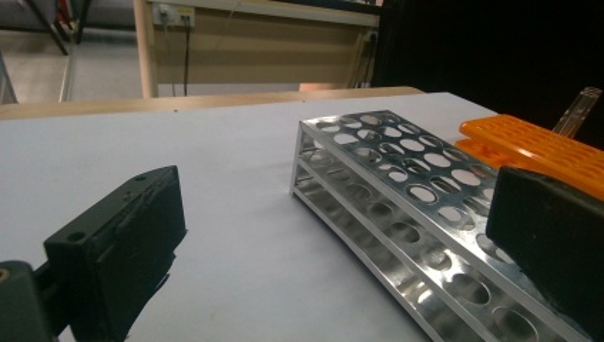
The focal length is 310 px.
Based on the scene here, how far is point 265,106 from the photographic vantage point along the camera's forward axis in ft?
1.513

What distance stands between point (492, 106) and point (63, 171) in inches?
53.72

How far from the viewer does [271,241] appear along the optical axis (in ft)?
0.739

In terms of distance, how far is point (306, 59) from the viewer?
177.6cm

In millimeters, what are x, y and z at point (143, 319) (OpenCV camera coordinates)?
(-82, 78, 160)

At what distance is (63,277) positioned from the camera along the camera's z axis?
0.055 meters

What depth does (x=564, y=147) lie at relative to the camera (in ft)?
1.195

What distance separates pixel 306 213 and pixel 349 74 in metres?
1.810

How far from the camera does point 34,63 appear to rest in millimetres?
2357

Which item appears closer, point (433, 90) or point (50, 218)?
point (50, 218)

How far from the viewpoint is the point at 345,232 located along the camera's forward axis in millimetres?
224

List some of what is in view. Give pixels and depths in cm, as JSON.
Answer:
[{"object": "metal rack", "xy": [399, 193], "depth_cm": 17.3}]

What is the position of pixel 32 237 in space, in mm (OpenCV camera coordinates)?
(-169, 42, 192)

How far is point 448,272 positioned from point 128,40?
13.759 ft

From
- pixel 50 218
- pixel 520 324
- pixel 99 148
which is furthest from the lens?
pixel 99 148

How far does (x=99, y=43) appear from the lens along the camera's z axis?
10.428 ft

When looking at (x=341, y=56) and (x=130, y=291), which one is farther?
(x=341, y=56)

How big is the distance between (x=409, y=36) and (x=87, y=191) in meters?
1.498
